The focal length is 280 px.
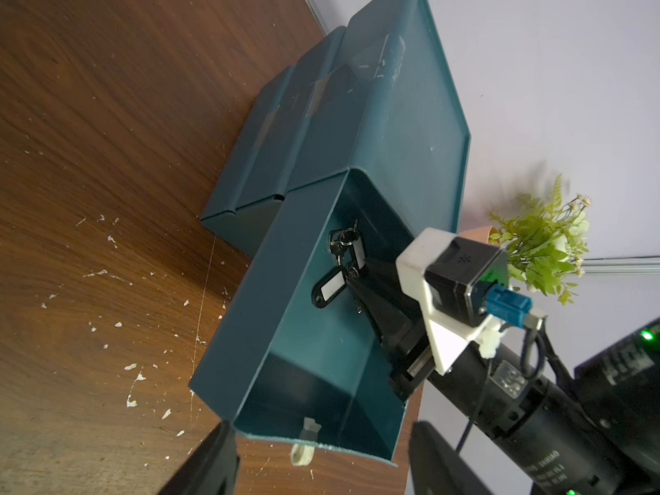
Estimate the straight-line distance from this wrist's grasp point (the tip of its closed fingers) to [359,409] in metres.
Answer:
0.212

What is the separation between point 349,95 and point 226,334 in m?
0.187

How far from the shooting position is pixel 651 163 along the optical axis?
0.520 metres

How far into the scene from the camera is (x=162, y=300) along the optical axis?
283mm

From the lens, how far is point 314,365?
0.246 metres

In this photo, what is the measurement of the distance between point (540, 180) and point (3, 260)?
81.9 cm

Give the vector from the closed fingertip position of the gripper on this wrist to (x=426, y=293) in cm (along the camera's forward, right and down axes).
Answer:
(5.4, 5.3, -3.5)

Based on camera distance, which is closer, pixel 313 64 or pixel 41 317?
pixel 41 317

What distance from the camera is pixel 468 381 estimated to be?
0.612ft

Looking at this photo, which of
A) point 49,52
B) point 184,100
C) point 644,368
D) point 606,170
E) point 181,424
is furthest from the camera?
point 606,170

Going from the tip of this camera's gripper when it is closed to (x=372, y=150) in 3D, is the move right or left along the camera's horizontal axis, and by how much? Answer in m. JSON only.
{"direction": "right", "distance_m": 0.031}

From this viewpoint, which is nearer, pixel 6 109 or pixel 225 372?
pixel 225 372

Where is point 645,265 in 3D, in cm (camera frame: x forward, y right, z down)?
(66.8, 73.4, 4.0)

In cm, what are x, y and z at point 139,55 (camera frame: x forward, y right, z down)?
(28.9, -19.4, -18.0)

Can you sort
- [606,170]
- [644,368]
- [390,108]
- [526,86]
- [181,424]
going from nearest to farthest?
[644,368] → [390,108] → [181,424] → [526,86] → [606,170]

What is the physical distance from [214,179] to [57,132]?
0.456 ft

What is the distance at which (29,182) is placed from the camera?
0.218 metres

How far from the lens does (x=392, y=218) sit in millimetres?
224

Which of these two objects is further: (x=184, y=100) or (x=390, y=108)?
(x=184, y=100)

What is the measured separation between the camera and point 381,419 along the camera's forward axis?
261 millimetres

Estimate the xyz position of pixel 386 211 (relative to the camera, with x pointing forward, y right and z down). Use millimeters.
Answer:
(218, 43, -24)

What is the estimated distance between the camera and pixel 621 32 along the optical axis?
416 millimetres

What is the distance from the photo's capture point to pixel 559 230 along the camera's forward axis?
564mm

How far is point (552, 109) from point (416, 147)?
42.8 cm

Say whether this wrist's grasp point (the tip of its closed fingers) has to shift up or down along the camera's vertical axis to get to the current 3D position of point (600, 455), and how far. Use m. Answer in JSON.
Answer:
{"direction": "down", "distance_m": 0.051}

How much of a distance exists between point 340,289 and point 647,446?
20.0cm

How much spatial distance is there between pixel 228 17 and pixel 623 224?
835 millimetres
